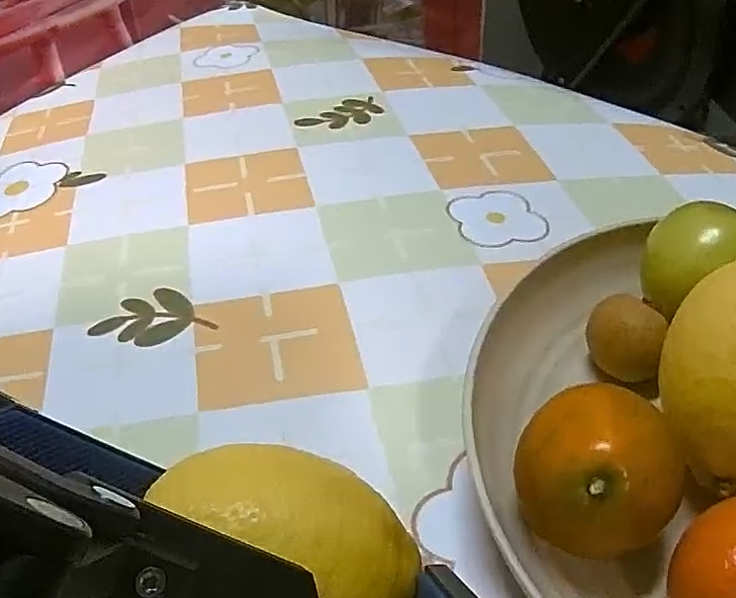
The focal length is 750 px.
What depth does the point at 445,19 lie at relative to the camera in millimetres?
1058

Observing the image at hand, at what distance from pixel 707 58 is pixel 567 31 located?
0.297 m

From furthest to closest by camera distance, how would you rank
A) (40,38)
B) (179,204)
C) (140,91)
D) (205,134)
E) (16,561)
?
(40,38) → (140,91) → (205,134) → (179,204) → (16,561)

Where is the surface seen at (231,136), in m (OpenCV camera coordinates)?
(-0.069, -0.086, 0.384)

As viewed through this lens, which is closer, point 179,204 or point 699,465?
point 699,465

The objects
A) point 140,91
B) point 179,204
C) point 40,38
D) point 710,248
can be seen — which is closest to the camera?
point 710,248

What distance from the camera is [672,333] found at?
197 millimetres

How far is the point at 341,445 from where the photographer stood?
0.226m

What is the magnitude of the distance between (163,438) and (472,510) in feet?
0.326

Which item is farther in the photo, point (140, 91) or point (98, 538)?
point (140, 91)

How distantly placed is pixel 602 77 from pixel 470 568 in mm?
1213

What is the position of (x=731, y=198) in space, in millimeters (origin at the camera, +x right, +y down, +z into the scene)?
(174, -52, 330)

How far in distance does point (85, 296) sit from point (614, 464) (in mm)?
214

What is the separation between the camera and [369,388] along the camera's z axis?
0.801 ft

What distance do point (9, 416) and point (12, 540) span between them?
3.57 inches

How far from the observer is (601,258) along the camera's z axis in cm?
25.7

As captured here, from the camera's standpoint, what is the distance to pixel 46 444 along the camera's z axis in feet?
0.514

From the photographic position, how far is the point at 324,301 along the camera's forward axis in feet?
0.913

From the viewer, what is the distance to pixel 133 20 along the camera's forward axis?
0.867 meters

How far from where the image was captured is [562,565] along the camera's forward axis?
182mm

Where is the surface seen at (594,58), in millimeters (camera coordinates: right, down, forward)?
(395, -420, 1219)

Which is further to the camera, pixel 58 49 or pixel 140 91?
pixel 58 49

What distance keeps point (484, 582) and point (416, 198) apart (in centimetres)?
18.3
